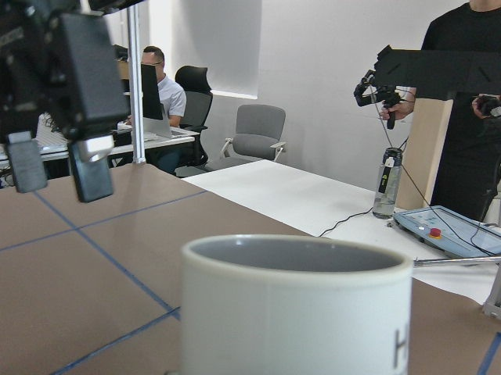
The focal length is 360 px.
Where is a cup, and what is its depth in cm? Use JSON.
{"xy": [275, 305], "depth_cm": 10.9}
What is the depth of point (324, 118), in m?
2.93
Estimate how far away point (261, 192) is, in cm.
142.3
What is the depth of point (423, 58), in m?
1.17
